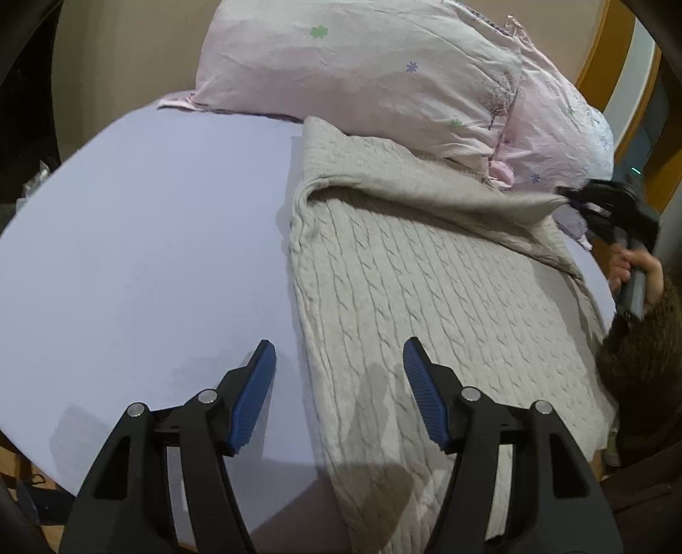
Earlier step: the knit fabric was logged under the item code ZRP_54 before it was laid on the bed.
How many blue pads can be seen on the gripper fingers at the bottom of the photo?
There are two blue pads.
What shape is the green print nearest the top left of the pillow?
Like a small flower or clover
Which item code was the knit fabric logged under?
ZRP_54
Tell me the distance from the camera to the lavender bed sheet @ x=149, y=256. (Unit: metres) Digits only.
0.133
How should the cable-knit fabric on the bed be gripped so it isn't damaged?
Pinch a fold of it gently and lift slowly so the knit doesn't snag or stretch.
